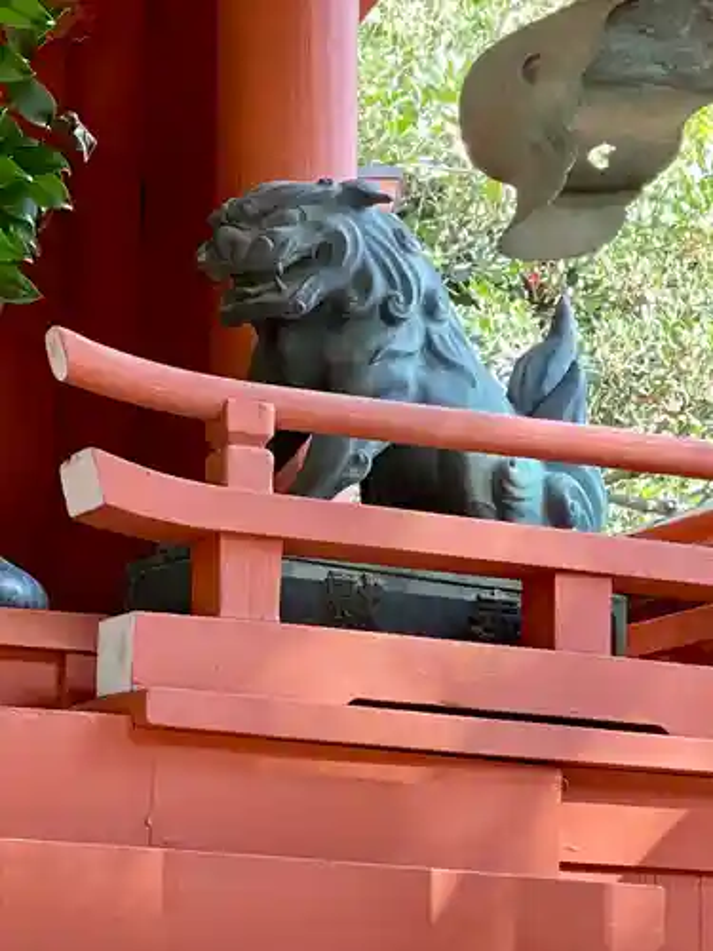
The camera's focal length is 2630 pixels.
> What's the span of the bronze komainu statue near <390, 349> along its longest direction?
Options: 44 centimeters | 22 centimeters | 172 centimeters | 87 centimeters
87 centimeters
> Looking at this picture, how long is the stone base under statue near <366, 598>?
Options: 84 centimeters | 54 centimeters
84 centimeters
> In this picture, how far from the camera is the stone base under statue near <366, 598>?
Options: 1854 centimeters | 445 centimeters | 3787 centimeters | 908 centimeters
445 centimeters
